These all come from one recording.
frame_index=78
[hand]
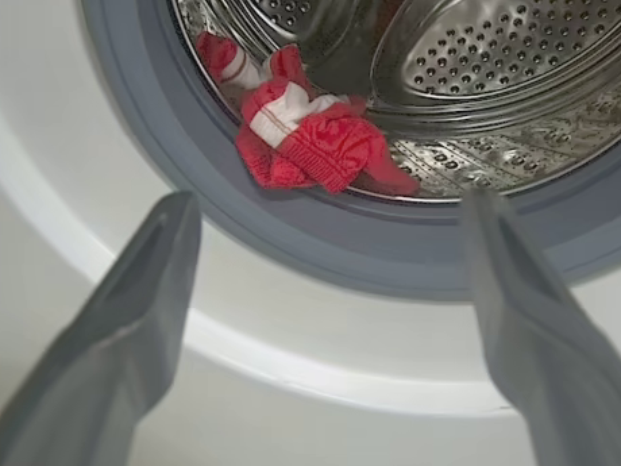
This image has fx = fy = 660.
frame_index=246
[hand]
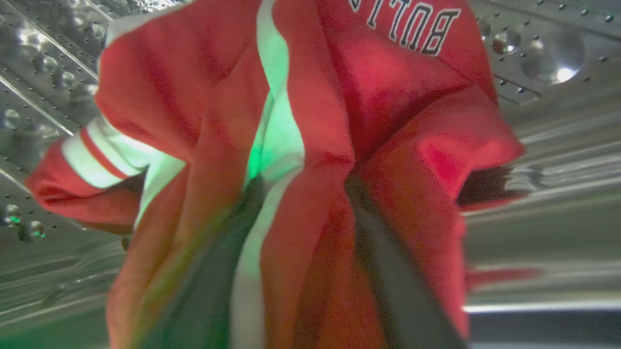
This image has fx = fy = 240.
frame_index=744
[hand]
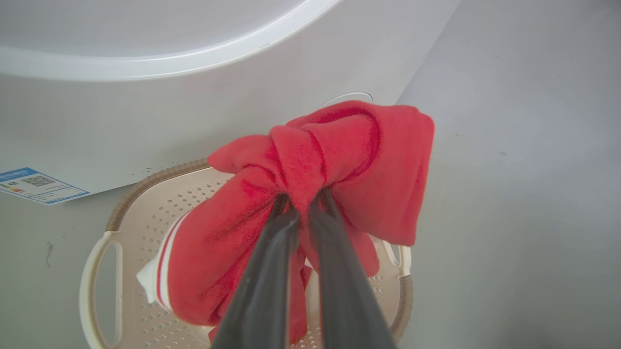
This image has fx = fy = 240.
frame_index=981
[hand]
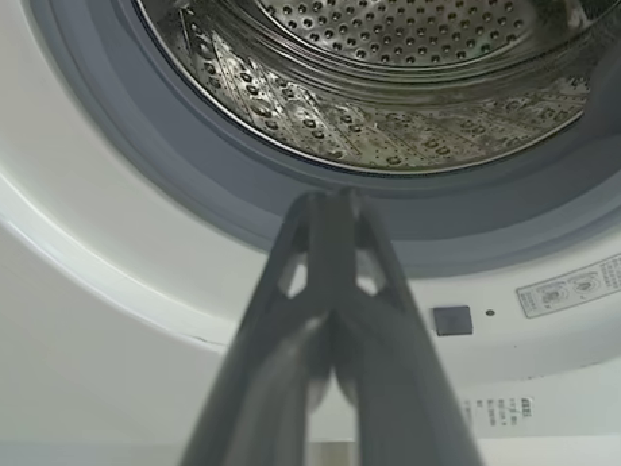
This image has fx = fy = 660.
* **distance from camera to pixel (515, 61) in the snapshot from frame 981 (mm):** 714
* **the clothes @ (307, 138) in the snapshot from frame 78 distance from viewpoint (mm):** 389
